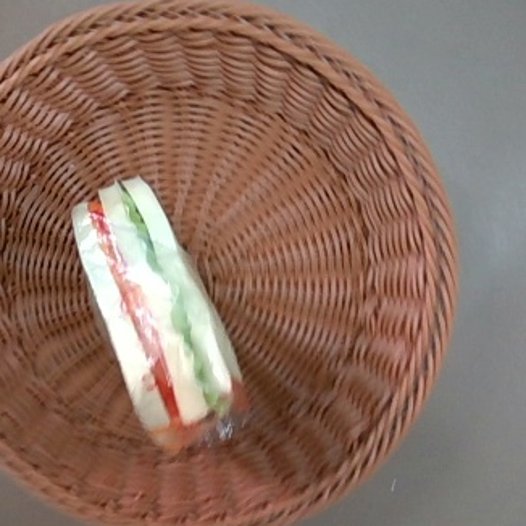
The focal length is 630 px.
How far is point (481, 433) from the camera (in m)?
0.39
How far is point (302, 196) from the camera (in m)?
0.37
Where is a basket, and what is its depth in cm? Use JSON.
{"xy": [344, 239], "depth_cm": 36.3}
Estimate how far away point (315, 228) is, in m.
0.37
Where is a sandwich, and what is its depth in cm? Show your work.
Position in the image: (157, 320)
Edge pixels: (113, 186), (203, 432)
Span in the image = sqrt((203 - 113)**2 + (432 - 186)**2) = 262 px
Physical span ~ 14.8 cm
Distance = focal length * physical span / span in the image = 630 * 14.8 / 262 = 35.6 cm
